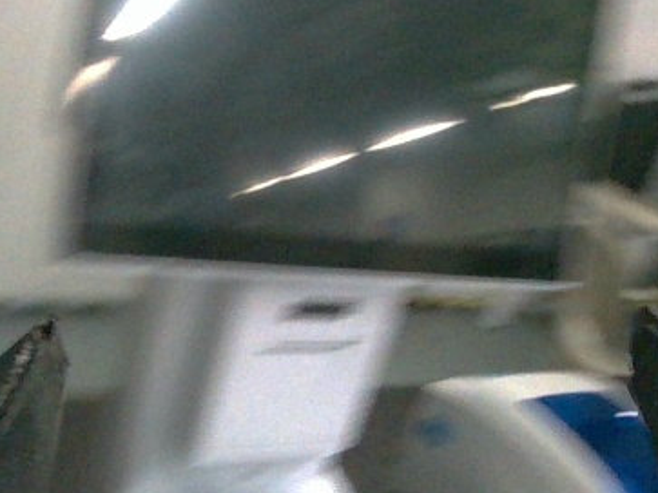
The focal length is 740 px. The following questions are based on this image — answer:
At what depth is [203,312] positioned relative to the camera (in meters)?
0.468

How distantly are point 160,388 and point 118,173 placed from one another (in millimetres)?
179

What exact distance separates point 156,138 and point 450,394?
0.385m

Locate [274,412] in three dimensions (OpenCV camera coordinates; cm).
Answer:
(-3.9, 11.6, 51.9)

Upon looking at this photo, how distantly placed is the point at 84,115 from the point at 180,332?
17.3 centimetres

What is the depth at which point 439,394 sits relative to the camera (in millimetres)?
657

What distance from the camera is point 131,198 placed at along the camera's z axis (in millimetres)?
375

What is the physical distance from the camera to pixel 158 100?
0.371 meters

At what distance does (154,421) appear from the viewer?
500 millimetres

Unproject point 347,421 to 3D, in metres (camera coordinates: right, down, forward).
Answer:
(0.012, 0.128, 0.550)

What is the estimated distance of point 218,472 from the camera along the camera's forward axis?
0.538 metres

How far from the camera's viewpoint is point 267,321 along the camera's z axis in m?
0.483

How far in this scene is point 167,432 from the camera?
0.504 m

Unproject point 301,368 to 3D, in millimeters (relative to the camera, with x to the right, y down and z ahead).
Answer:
(-20, 84, 513)

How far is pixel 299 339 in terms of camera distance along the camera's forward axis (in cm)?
50.1
